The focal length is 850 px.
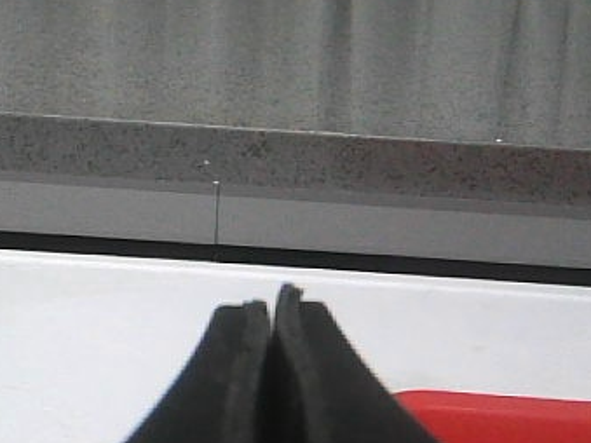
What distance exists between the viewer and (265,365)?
108mm

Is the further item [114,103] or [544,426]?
[114,103]

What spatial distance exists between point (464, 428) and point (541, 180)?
20.3 cm

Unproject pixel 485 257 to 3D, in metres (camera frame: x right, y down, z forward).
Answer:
(0.127, 0.024, 0.583)

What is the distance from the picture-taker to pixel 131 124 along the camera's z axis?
0.536 meters

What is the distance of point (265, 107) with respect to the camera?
0.580m

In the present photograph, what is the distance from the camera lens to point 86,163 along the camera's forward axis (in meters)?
0.548

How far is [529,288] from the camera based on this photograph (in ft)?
1.882

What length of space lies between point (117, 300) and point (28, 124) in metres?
0.126

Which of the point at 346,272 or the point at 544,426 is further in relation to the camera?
the point at 346,272

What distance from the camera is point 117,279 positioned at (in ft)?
1.801

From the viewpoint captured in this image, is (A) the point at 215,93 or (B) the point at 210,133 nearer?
(B) the point at 210,133

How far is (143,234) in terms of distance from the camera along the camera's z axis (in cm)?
58.0

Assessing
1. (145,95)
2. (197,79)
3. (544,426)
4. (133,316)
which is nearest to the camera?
(544,426)

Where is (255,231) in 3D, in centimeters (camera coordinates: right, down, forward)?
(-2.7, 0.6, 57.8)

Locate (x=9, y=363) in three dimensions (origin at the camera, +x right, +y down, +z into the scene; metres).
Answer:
(-0.153, 0.076, 0.460)

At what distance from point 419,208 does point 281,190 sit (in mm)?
91

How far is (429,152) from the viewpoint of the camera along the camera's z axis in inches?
21.21

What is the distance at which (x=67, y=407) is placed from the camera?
16.96 inches

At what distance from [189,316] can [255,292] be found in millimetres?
52

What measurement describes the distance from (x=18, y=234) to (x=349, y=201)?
0.747 ft

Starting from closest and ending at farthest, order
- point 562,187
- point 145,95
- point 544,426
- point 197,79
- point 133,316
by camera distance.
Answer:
1. point 544,426
2. point 133,316
3. point 562,187
4. point 145,95
5. point 197,79

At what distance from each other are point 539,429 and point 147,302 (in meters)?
0.241
